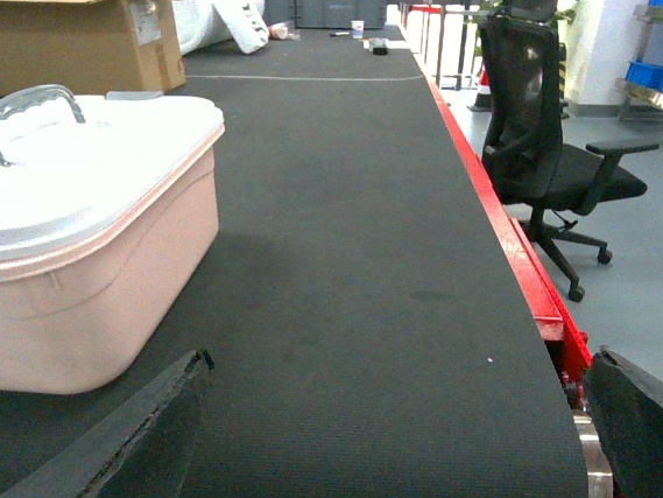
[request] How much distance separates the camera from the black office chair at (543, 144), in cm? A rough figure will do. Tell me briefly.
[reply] 159 cm, roughly.
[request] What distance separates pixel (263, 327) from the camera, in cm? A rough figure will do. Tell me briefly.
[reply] Estimated at 44 cm.
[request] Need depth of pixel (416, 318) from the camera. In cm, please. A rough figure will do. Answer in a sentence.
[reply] It's roughly 45 cm from the lens.
